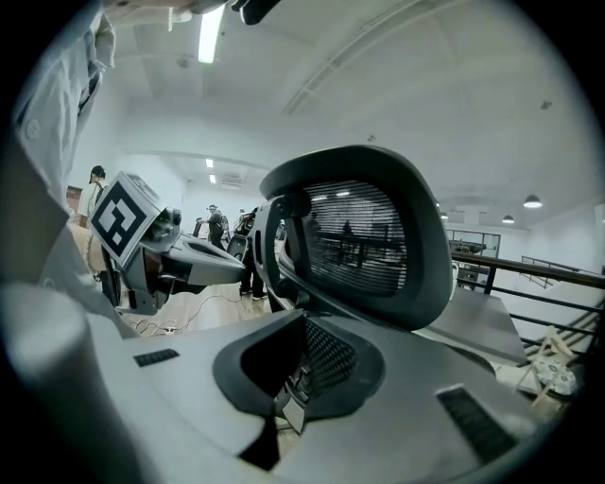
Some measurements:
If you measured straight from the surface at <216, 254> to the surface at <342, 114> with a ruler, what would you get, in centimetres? approx. 320.1 cm
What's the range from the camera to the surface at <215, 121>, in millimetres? approx. 1724 mm
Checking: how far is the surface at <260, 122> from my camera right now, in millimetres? approx. 2057 mm
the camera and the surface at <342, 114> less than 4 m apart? yes
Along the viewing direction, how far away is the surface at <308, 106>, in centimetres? approx. 202.4 cm
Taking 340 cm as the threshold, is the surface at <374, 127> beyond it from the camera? no
